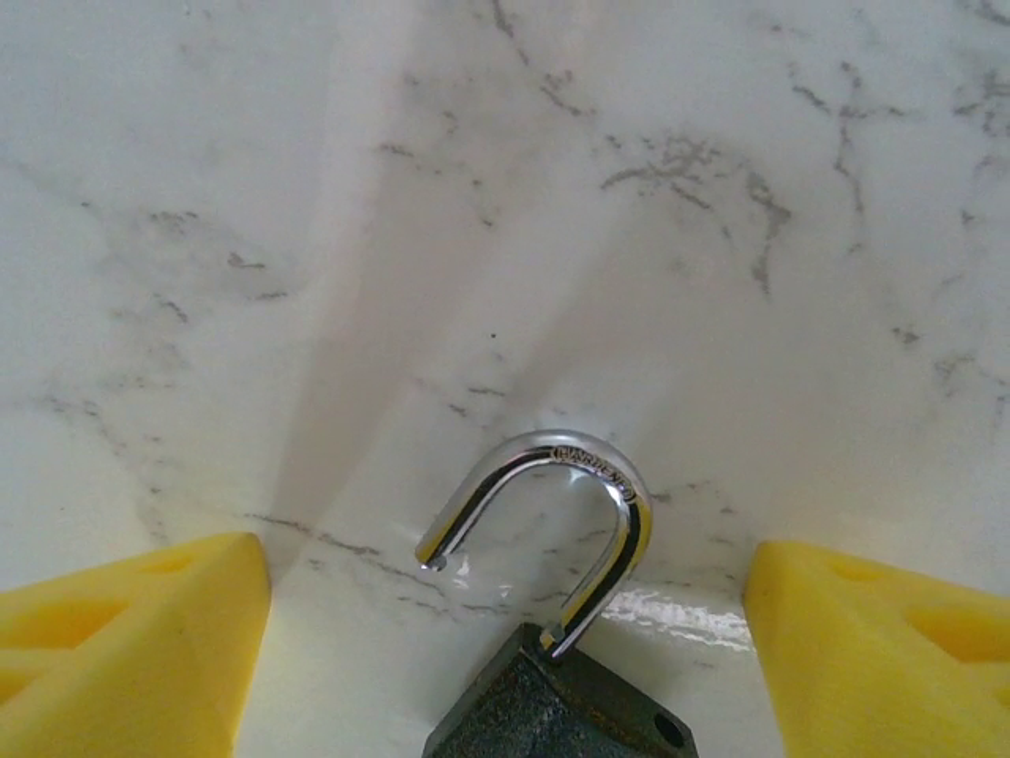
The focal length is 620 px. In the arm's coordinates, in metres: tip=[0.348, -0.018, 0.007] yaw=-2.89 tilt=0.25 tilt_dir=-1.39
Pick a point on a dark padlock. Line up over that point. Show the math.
Dark padlock: pixel (542, 701)
Where the gripper would land: (509, 569)
Gap right in the picture ~ 0.005 m
Gap up in the picture ~ -0.014 m
Picture right, in the arm's axes = (cos(yaw), sin(yaw)) = (cos(-2.89), sin(-2.89)) = (-0.969, -0.249)
Picture up, in the arm's axes = (-sin(yaw), cos(yaw)) = (0.249, -0.969)
Move = gap right * picture right + gap up * picture up = 0.005 * (-0.969, -0.249) + (-0.014) * (0.249, -0.969) = (-0.008, 0.012) m
Goal = tip + move = (0.348, -0.018) + (-0.008, 0.012) = (0.340, -0.006) m
Length of the move = sqrt((-0.008)**2 + 0.012**2) = 0.014 m
Lined up before moving (within 0.02 m)? 0.014 < 0.02, so yes
